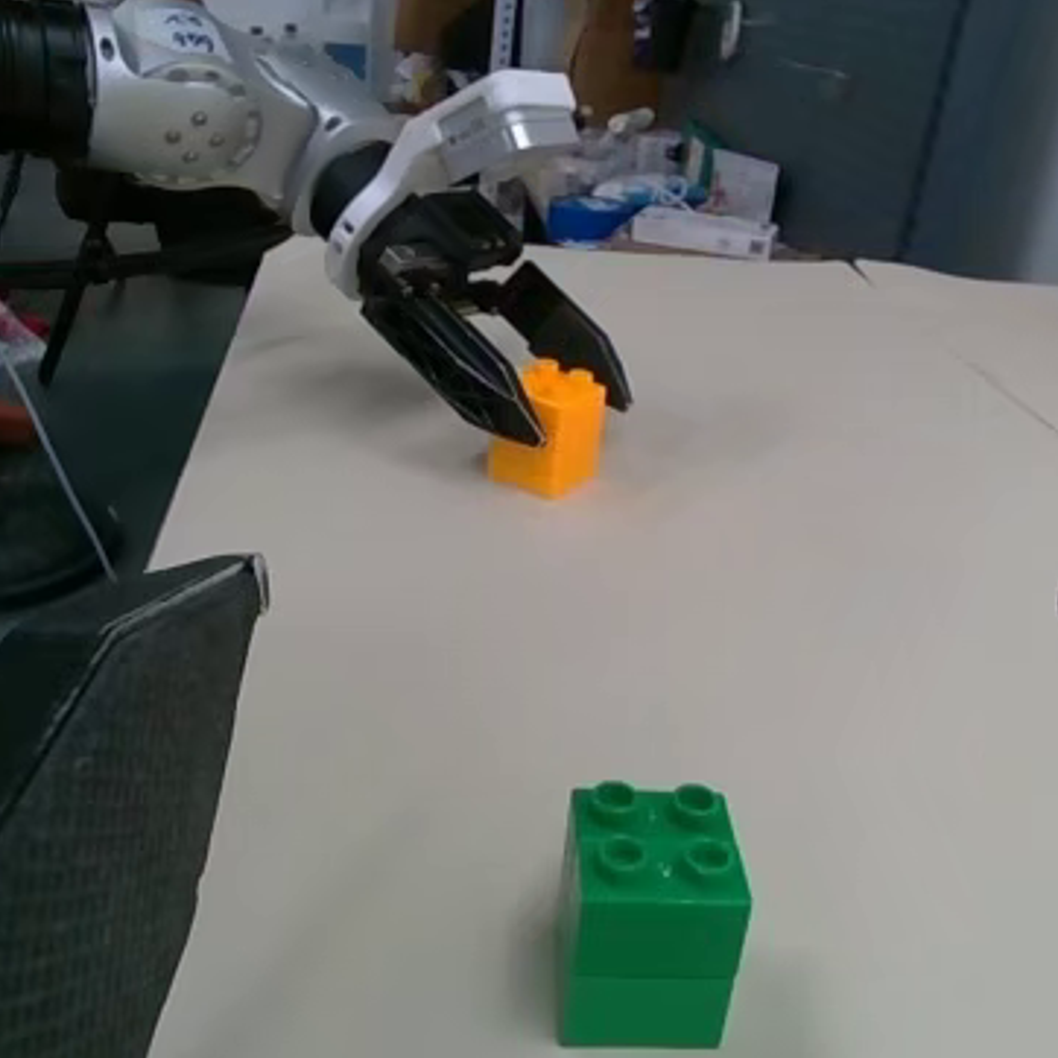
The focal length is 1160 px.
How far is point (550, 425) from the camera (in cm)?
40.3
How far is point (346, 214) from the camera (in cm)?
42.4
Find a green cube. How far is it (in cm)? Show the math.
Pixel: (659, 916)
Edge pixels: (652, 1048), (658, 791)
Span in the image = sqrt((658 - 652)^2 + (1048 - 791)^2) = 257 px
True span: about 4.6 cm
Distance = focal length * true span / span in the image = 1160 * 4.6 / 257 = 20.8 cm
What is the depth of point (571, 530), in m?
0.392
